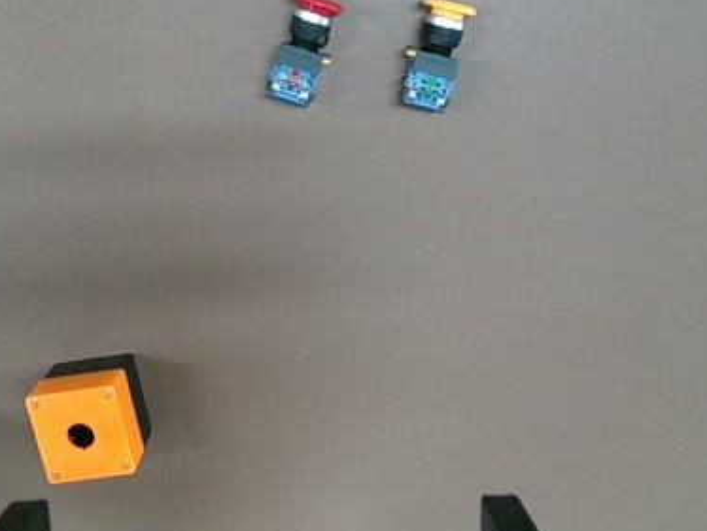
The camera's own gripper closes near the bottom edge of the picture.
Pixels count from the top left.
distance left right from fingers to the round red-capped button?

21 millimetres to the right

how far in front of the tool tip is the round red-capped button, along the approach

About 373 millimetres

